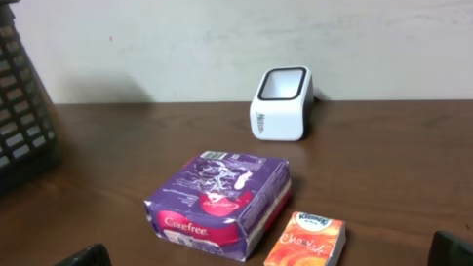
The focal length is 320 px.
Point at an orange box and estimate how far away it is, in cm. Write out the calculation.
Position in the image: (300, 261)
Opposite edges: (278, 240), (335, 262)
Apparent size = sqrt((335 - 278)^2 + (262 - 240)^2) = 61 px
Physical size ≈ 5.4 cm
Distance = focal length * physical size / apparent size = 320 * 5.4 / 61 = 28.3 cm
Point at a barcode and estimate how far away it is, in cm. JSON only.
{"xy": [210, 154], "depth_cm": 39.8}
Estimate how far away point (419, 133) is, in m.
0.46
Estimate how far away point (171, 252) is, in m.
0.34
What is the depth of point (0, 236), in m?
0.42
